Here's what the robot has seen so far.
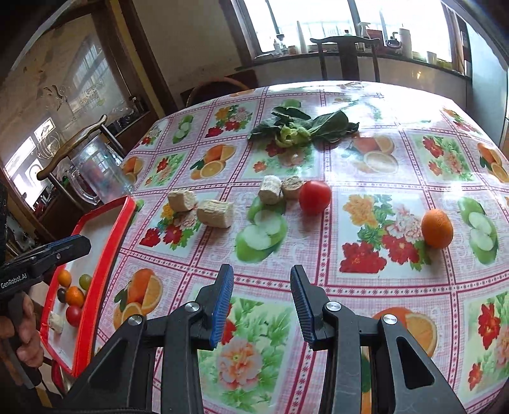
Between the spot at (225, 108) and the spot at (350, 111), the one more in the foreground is the spot at (350, 111).
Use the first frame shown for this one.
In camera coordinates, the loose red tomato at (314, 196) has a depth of 17.4 centimeters.
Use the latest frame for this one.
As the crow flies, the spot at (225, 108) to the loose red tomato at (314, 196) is 32.7 centimeters.
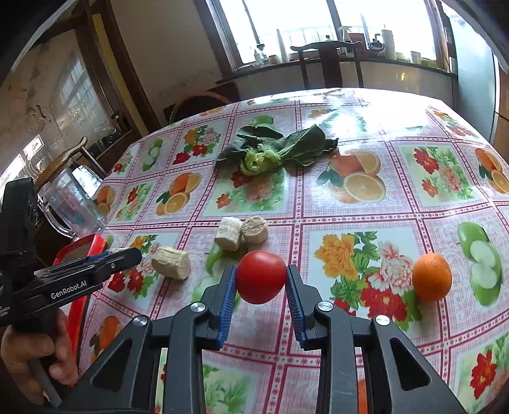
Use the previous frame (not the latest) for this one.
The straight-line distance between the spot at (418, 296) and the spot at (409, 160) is 17.6 centimeters.
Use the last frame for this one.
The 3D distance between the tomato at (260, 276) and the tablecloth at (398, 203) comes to 15.4 centimeters.
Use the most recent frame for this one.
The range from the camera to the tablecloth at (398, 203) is 15.8 centimeters.
